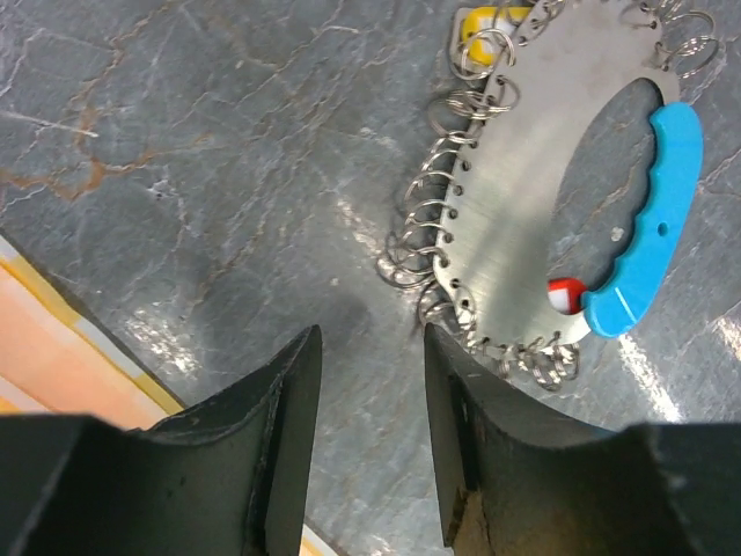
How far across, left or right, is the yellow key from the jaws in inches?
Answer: Around 1.7 inches right.
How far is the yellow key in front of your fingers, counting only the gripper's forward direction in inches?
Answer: I'd say 4.4 inches.
